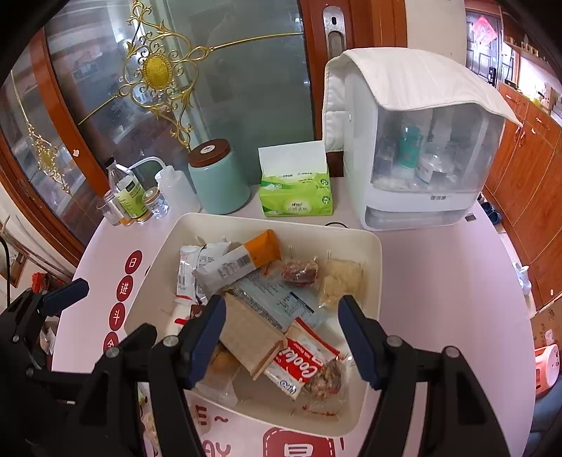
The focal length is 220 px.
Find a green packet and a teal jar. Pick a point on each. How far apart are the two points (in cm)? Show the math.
Green packet: at (295, 186), depth ≈ 36.7 cm
Teal jar: at (219, 181), depth ≈ 37.8 cm
Offset in the image plane ≈ 14.1 cm
Depth offset = 37.8 − 36.7 = 1.1 cm
Distance = √(offset in the image plane² + depth offset²) = √(14.1² + 1.1²) = 14.1 cm
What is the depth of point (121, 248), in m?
0.443
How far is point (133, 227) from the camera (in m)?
0.480
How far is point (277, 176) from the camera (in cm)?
38.1
